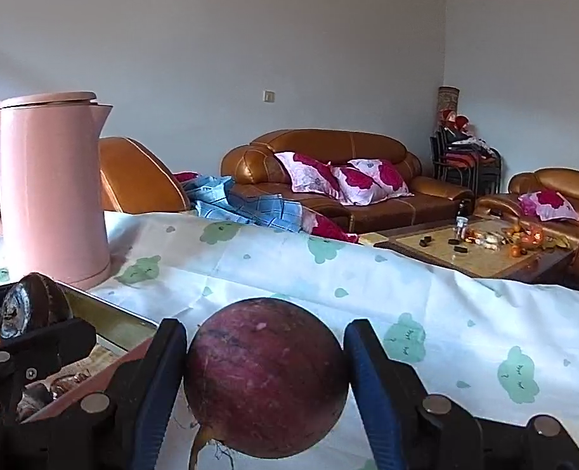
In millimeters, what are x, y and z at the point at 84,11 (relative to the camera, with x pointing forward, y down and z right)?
(1933, -1440, -1292)

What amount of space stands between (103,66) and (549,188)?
383.5cm

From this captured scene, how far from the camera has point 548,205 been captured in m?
2.765

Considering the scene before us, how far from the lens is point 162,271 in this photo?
457 mm

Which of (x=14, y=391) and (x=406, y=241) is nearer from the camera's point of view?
(x=14, y=391)

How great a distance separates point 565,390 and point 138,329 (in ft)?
1.286

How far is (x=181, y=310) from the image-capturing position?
39.5 cm

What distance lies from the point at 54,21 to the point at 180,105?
3.550 feet

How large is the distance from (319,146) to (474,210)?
1.544 meters

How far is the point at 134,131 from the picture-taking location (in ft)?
7.886

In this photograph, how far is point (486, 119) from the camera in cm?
391.5

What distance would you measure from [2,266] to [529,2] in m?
4.910

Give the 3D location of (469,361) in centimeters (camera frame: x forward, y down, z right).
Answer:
(33.2, 12.1, 17.4)

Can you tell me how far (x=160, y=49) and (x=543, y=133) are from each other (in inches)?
147.17

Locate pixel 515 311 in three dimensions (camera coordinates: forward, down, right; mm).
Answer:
(345, 79, 231)

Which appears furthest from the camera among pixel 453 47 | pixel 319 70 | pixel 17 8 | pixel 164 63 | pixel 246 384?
pixel 453 47

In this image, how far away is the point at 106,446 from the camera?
0.064m

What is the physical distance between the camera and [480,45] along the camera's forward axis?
378.6cm

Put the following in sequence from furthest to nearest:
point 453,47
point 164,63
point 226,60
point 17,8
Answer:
point 453,47 > point 226,60 > point 164,63 > point 17,8

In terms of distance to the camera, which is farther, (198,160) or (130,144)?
(198,160)

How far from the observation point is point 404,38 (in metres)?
3.712

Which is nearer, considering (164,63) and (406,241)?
(406,241)

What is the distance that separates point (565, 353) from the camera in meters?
0.304
